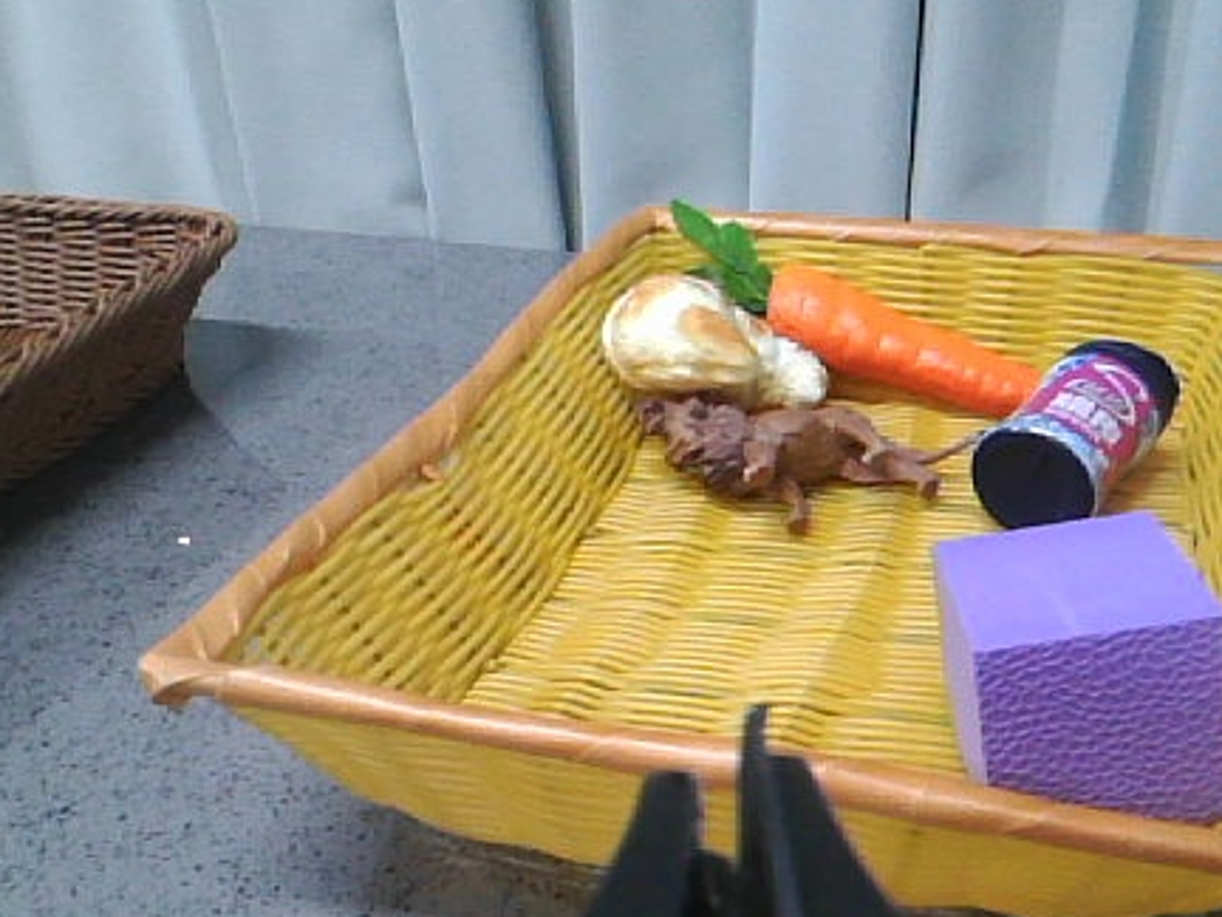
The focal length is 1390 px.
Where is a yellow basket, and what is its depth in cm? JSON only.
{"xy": [516, 621], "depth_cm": 45.2}
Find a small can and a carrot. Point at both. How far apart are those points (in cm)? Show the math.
Small can: at (1048, 465), depth ~ 48.6 cm
Carrot: at (866, 338), depth ~ 58.5 cm
Difference in the image plane ~ 7.5 cm
Depth difference = 58.5 - 48.6 = 9.9 cm
Total distance = sqrt(difference in the image plane**2 + depth difference**2) = sqrt(7.5**2 + 9.9**2) = 12.4 cm
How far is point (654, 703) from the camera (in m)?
0.419
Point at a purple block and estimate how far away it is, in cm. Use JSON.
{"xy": [1087, 635], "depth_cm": 32.7}
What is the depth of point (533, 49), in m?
0.750
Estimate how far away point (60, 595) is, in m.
0.493
